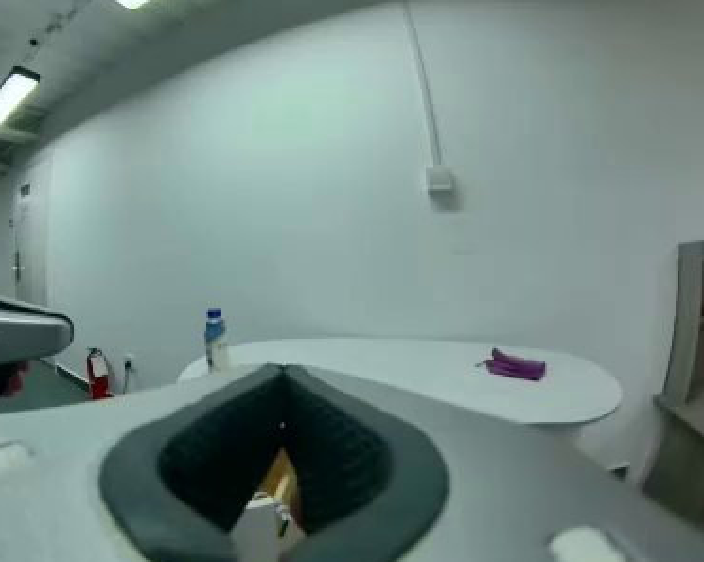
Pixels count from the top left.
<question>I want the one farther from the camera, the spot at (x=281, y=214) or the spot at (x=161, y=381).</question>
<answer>The spot at (x=161, y=381).</answer>
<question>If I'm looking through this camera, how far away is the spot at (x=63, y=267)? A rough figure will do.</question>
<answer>About 5 ft.</answer>
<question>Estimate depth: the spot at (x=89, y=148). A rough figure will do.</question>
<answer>Looks like 5 ft.</answer>
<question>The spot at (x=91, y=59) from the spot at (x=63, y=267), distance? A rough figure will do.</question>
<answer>The distance is about 6 ft.</answer>
